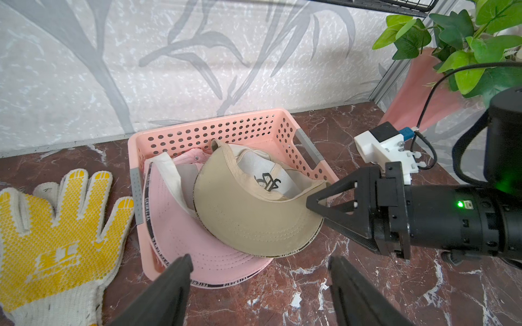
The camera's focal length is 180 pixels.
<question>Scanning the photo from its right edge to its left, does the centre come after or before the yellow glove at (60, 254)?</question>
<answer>before</answer>
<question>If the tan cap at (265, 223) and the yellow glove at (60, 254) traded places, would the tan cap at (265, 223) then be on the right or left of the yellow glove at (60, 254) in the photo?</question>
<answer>left</answer>
